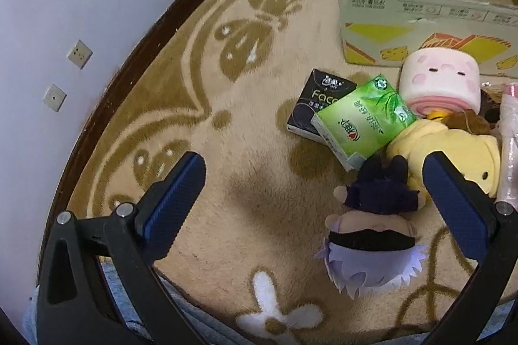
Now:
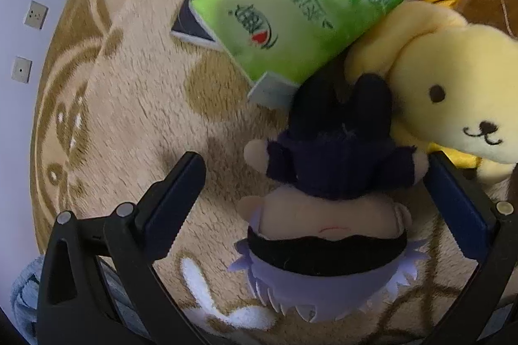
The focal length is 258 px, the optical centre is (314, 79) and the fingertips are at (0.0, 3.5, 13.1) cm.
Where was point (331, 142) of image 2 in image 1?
[381, 183]
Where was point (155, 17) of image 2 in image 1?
[261, 110]
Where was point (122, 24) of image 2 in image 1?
[230, 108]
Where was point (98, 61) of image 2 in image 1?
[204, 128]
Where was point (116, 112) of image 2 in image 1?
[224, 167]
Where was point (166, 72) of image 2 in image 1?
[274, 147]
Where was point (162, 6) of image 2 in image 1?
[266, 104]
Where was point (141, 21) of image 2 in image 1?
[249, 110]
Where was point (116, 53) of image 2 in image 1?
[226, 127]
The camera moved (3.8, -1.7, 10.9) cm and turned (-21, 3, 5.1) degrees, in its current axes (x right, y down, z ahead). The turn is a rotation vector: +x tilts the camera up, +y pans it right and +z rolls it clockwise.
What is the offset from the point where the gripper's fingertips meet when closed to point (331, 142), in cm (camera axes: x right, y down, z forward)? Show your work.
Match in image 1: (381, 183)
Lens distortion: too large to triangulate
Estimated depth ~ 8.3 cm
Right of the camera = (x - centre x) * depth / focal length = (331 - 314) * 8.3 / 258 = 0.5 cm
Down from the camera = (y - centre y) * depth / focal length = (142 - 79) * 8.3 / 258 = 2.0 cm
From the fingertips = (right, down, depth) - fingertips = (0.5, 2.0, 8.3) - (0.0, 3.5, 13.1) = (0.5, -1.5, -4.8) cm
If I closed now, would that point be between the fingertips? no
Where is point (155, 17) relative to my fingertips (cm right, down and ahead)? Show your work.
Match in image 1: (261, 110)
Lens distortion: too large to triangulate
Estimated depth ~ 14.8 cm
Right of the camera ~ -10.8 cm
Down from the camera ~ -4.2 cm
From the fingertips = (right, down, depth) - fingertips = (-10.8, -4.2, 14.8) - (0.0, 3.5, 13.1) = (-10.8, -7.7, 1.7) cm
If I closed now, would that point be between the fingertips? no
